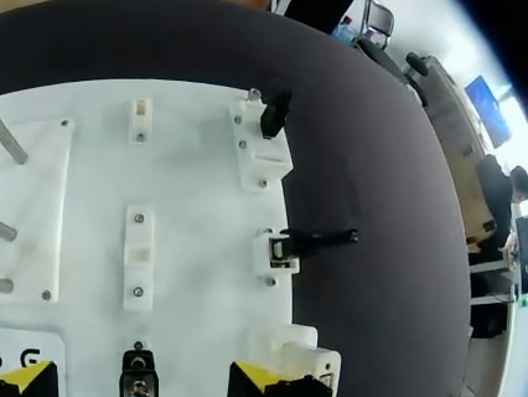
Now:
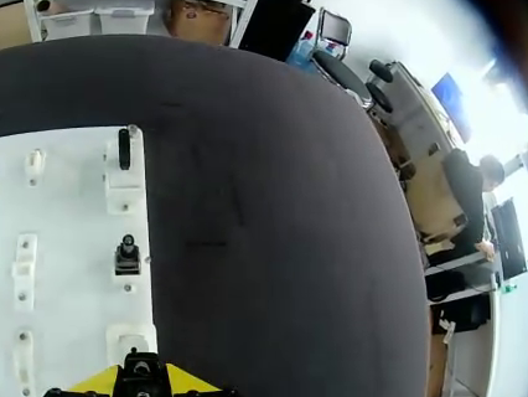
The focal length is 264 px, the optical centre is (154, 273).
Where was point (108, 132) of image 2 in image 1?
[224, 93]
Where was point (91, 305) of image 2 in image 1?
[228, 303]
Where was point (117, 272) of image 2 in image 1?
[272, 263]
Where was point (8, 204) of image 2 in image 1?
[104, 164]
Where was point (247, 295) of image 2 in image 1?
[364, 293]
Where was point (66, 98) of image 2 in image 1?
[158, 50]
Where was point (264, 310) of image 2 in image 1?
[374, 309]
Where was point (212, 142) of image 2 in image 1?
[324, 123]
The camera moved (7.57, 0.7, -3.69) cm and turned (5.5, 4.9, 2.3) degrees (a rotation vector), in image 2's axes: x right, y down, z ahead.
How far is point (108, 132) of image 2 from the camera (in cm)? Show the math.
Same point in image 1: (224, 93)
Lens distortion: too large to triangulate
Estimated depth ≈ 21.3 cm
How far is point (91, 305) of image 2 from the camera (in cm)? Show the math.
Same point in image 1: (228, 303)
Lens distortion: small
Corrected for the turn = (228, 303) rotated by (-5.5, -4.9, -2.3) degrees = (207, 326)
Shift in x = 207 - 91 = 116 px
Pixels from centre = 207 - 154 = 53 px
Depth = (focal length × move right - pixels from centre × move ahead) / shift = (264 × 7.57 - 53 × (-3.69)) / 116 = (1998.48 - (-195.57)) / 116 = 2194.05 / 116 = 18.9 cm
